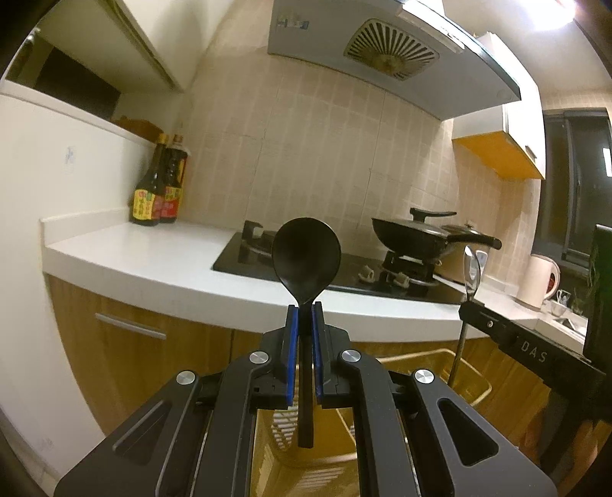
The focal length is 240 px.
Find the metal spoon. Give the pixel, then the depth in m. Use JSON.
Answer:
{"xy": [471, 272], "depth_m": 0.182}

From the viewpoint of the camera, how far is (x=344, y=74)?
78.9 centimetres

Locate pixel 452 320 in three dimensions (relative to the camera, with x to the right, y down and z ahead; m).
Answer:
(0.300, 0.136, 0.401)

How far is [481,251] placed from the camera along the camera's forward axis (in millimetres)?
795

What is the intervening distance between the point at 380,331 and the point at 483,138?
1.079m

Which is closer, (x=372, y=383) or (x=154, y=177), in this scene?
(x=372, y=383)

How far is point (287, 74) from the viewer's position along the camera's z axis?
0.752m

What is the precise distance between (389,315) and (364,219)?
25.61 inches

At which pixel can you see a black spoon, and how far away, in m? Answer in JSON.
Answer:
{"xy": [307, 254], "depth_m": 0.123}

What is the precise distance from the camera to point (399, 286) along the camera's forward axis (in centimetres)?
52.4

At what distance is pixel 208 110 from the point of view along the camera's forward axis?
2.403ft

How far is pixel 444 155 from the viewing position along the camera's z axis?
3.162 ft

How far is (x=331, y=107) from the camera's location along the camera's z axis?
0.820 m

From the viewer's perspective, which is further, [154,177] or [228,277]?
[154,177]

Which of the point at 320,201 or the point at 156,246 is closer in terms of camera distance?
the point at 156,246

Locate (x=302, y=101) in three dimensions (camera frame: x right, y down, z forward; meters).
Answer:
(-0.012, -0.606, 0.794)

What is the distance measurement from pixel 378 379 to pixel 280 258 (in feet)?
0.260

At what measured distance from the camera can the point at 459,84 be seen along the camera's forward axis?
0.590 meters

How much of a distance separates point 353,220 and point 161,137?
2.529ft

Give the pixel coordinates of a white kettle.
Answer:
(541, 281)
